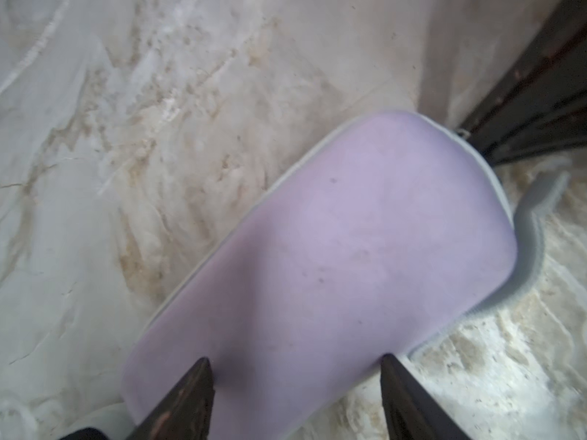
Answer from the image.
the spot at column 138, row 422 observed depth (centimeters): 10.1
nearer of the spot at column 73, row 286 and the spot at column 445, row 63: spot at column 445, row 63
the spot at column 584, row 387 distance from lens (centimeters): 9.9
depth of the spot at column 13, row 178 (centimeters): 21.1
